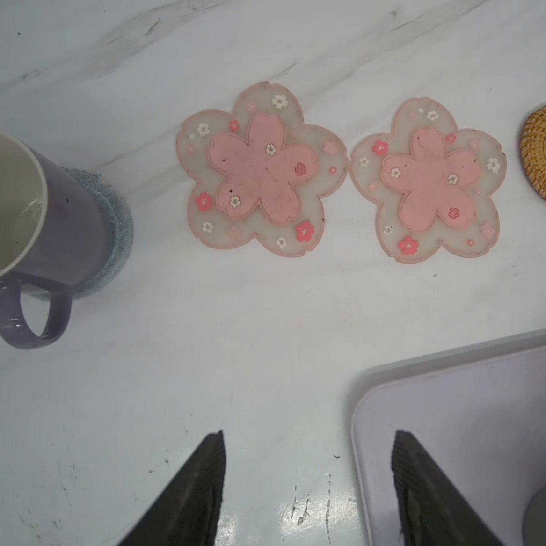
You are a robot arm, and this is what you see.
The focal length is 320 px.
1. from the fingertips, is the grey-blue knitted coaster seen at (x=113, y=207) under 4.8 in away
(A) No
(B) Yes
A
